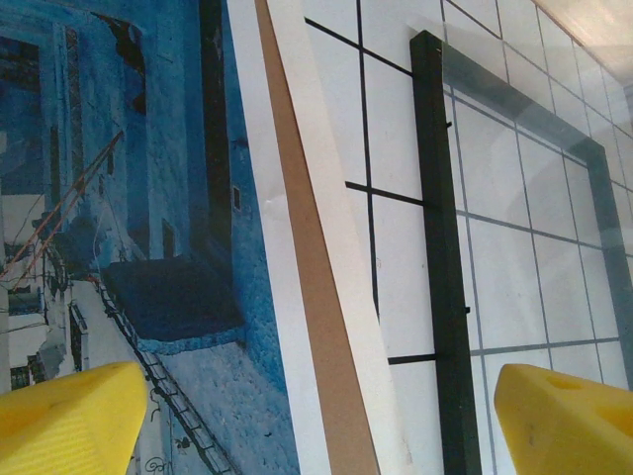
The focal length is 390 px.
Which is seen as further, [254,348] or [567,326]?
[567,326]

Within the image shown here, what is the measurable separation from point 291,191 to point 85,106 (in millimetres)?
96

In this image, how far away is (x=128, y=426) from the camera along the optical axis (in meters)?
0.087

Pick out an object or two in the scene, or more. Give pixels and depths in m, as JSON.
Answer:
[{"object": "brown board", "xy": [308, 257], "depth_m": 0.198}]

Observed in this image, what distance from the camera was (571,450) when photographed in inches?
2.69

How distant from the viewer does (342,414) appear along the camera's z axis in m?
0.192

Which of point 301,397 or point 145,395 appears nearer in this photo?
point 145,395

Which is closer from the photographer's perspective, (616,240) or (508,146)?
(508,146)

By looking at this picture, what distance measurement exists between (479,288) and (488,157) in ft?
0.384

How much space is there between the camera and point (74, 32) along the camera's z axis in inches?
6.03

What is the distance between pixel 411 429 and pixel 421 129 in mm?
195

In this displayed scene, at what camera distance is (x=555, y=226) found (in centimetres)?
38.2

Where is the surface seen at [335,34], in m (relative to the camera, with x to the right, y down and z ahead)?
(0.013, -0.130, 0.247)

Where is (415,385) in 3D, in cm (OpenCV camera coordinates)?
(5.9, 8.5, 22.7)

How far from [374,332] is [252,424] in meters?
0.082

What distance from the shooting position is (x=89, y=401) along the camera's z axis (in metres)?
0.073

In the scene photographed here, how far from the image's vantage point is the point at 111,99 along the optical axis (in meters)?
0.157

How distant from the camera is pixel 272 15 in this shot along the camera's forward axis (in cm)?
21.6
